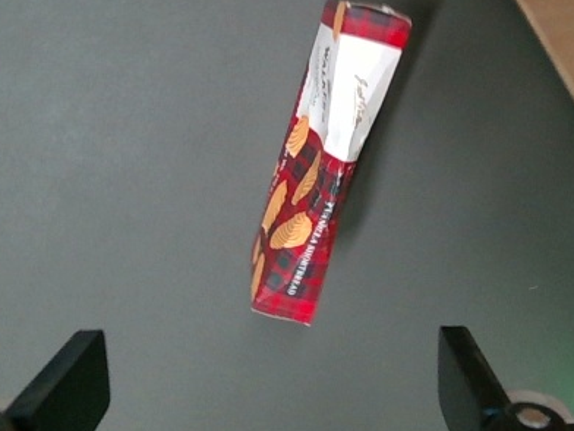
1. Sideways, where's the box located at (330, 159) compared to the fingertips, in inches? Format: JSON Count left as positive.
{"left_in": -1.0}
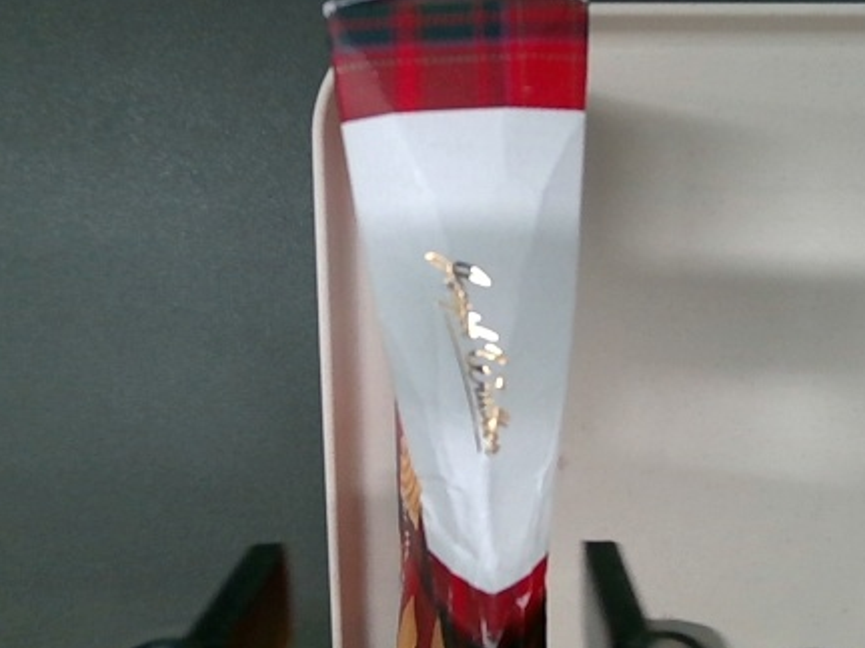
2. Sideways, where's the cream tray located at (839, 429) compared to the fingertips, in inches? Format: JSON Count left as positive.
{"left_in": -4.7}
